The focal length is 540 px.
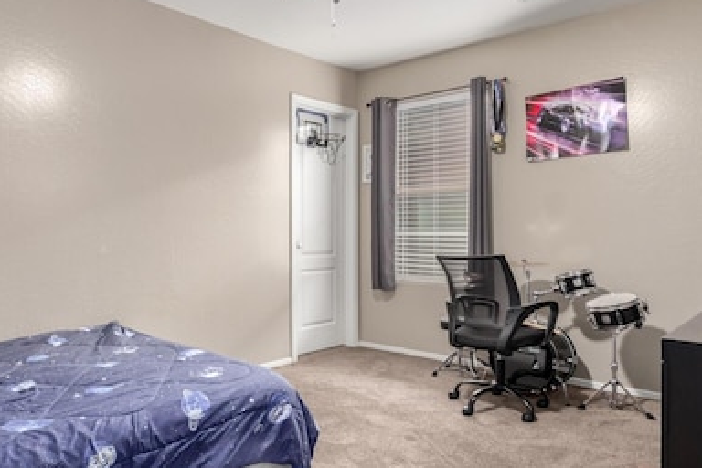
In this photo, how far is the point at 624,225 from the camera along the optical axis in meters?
3.91

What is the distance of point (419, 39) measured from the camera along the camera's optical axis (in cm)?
438

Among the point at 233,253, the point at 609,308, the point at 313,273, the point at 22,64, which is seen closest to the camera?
the point at 22,64

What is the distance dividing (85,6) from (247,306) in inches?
93.0

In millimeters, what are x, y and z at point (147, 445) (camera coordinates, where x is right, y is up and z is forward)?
(-668, -687, 1690)

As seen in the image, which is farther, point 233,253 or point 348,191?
point 348,191

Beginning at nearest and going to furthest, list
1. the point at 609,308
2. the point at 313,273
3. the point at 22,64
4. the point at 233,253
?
the point at 22,64, the point at 609,308, the point at 233,253, the point at 313,273

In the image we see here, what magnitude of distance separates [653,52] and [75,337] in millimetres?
4010

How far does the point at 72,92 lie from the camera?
3080mm

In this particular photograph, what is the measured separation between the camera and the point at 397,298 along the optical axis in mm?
5004

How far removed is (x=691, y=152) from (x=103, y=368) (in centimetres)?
365

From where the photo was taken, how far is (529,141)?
14.1 ft

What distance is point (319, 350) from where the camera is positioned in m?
5.02

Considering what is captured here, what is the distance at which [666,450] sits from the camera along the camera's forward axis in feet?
5.80

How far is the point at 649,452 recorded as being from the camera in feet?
9.49

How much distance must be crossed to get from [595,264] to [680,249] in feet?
1.67

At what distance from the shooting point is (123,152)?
3348 mm

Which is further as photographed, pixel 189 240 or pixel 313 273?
pixel 313 273

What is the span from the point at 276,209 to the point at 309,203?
1.91ft

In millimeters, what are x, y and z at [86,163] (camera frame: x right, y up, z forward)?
(-1639, 436, 3158)

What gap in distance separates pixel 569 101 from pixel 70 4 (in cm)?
342

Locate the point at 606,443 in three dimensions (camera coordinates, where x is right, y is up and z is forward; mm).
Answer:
(1306, -1091, 3006)

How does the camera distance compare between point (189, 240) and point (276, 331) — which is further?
point (276, 331)
